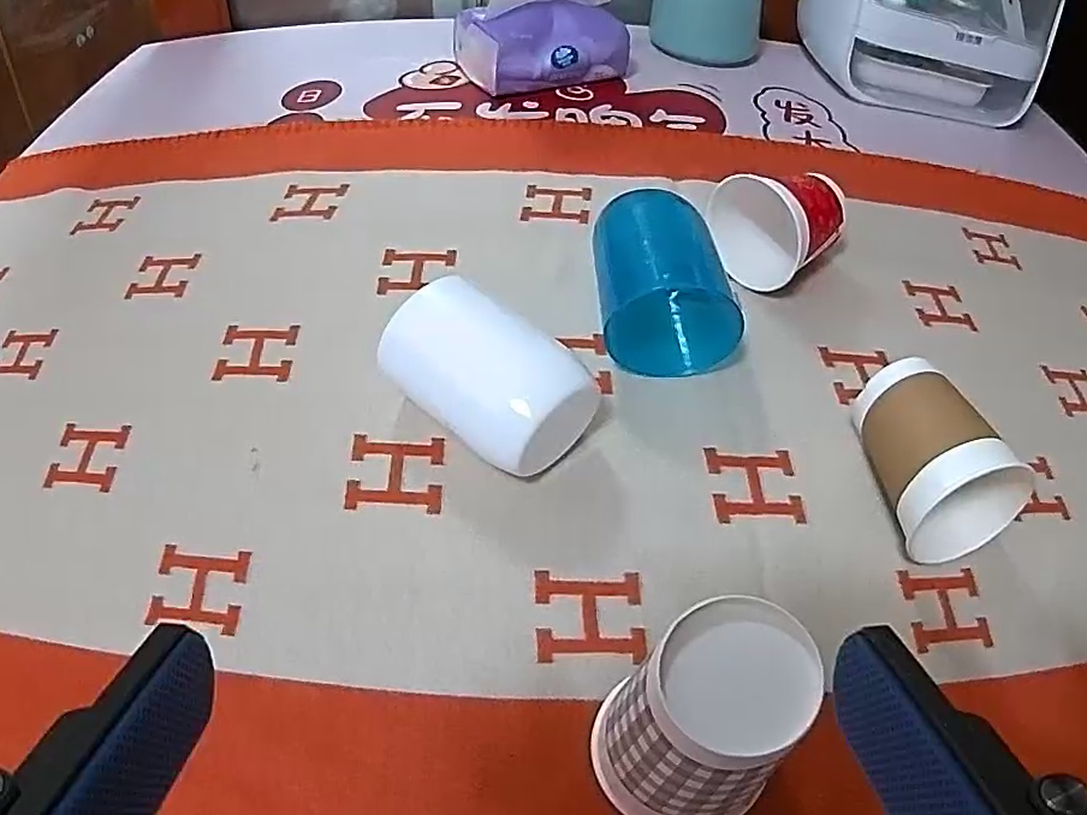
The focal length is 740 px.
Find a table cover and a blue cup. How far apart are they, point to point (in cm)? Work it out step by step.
Table cover: at (520, 114), depth ≈ 57.9 cm
Blue cup: at (664, 295), depth ≈ 35.4 cm
Difference in the image plane ≈ 20.5 cm
Depth difference = 57.9 - 35.4 = 22.5 cm
Straight-line distance = sqrt(difference in the image plane^2 + depth difference^2) = sqrt(20.5^2 + 22.5^2) = 30.4 cm
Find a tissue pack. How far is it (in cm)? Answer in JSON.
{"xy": [544, 45], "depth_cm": 58.1}
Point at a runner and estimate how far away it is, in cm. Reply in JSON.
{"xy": [279, 283], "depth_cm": 43.9}
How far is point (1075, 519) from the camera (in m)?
0.329
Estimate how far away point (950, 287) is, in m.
0.450
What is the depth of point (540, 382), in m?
0.318
